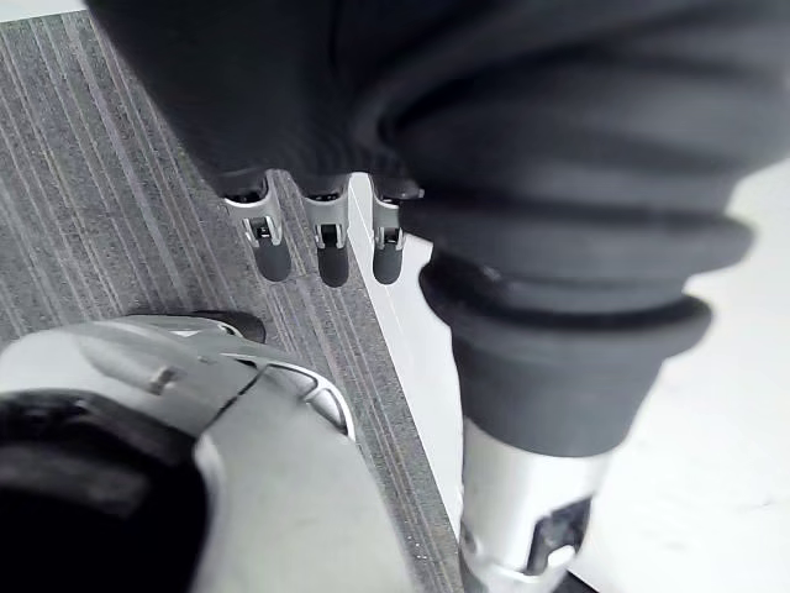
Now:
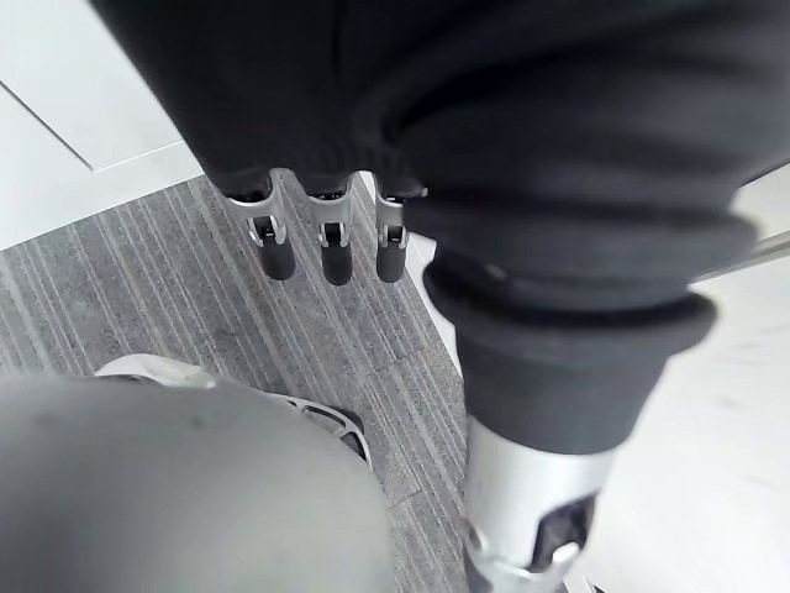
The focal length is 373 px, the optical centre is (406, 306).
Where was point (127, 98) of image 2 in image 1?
out of view
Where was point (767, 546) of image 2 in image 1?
hidden
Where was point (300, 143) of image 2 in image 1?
on the gripper
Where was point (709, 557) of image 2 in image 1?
hidden
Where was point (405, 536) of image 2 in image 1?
hidden
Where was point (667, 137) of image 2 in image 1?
on the gripper
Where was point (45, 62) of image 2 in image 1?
out of view
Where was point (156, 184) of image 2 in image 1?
[22, 12]
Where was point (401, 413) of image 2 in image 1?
[305, 329]
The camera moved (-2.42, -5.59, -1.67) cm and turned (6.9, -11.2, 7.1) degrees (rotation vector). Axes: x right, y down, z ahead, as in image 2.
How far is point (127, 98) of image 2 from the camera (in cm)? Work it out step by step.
Match in image 1: out of view, so can't triangulate
Depth by eye ~ 41.0 cm
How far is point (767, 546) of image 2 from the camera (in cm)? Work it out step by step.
Match in image 1: hidden, so can't triangulate
Depth by eye ~ 22.1 cm
